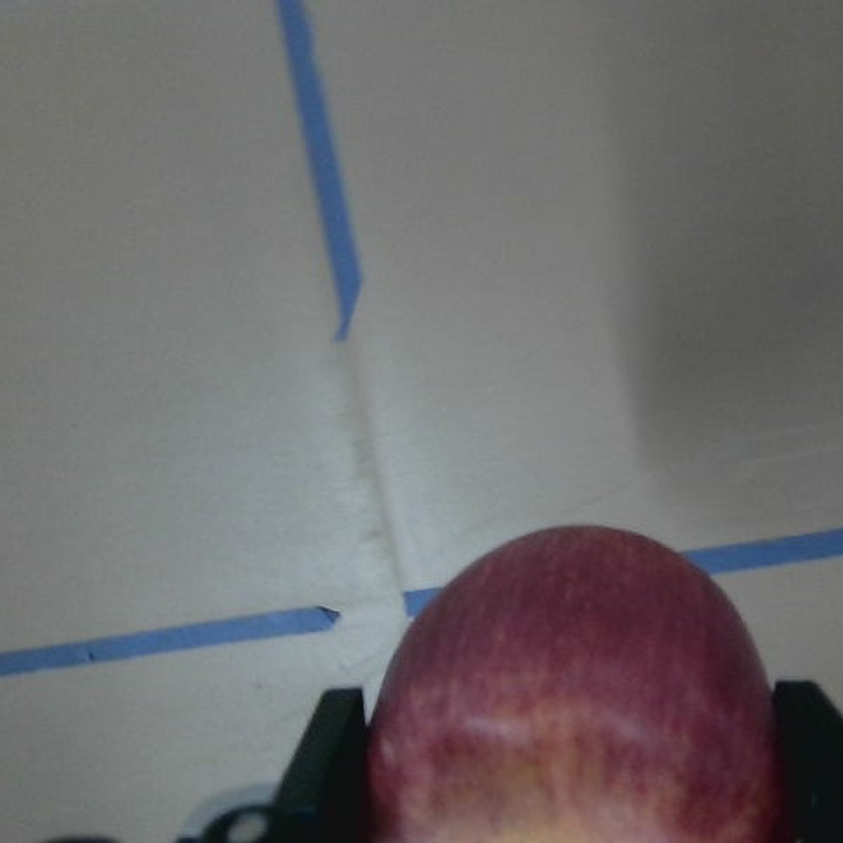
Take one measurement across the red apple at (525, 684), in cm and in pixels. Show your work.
Real size ≈ 6.4 cm
Endpoints: (383, 684), (768, 684)
Size in the image = 768 - 383 = 385 px
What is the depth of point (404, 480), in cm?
28.9
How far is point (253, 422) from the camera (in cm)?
29.2
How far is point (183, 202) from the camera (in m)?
0.278
